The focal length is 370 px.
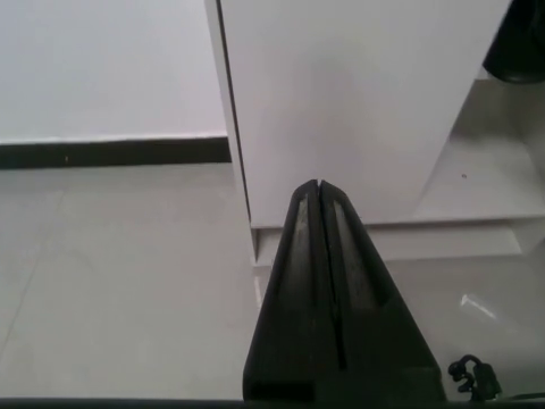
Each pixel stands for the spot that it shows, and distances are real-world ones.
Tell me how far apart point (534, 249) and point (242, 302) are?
51.8 centimetres

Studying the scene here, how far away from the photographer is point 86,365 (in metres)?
0.53

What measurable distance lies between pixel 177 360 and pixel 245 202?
261 mm

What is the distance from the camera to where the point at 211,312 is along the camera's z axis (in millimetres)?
573

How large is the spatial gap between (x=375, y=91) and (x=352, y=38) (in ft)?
0.20

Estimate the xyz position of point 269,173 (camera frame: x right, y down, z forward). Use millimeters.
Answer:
(-4, -35, 418)

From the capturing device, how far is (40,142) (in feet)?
2.27

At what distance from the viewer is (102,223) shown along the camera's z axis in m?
0.67

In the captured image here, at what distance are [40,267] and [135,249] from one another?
0.15 m

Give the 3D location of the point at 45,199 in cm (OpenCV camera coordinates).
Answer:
(-41.9, -0.9, 69.7)

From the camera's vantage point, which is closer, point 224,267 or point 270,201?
point 270,201

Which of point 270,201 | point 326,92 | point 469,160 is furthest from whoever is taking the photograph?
point 469,160

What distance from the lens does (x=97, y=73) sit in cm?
59.5

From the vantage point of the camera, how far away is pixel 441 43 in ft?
1.00

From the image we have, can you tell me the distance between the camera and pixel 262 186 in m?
0.44

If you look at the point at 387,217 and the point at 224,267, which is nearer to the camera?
the point at 387,217

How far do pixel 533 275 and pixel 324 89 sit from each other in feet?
1.73

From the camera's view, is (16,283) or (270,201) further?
(16,283)

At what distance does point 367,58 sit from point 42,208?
0.64m

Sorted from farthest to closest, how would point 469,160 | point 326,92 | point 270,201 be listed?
point 469,160 → point 270,201 → point 326,92

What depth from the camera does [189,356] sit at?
537mm

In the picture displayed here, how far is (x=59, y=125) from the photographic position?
2.194 ft

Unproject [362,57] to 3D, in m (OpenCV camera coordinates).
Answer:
(0.076, -0.125, 0.312)
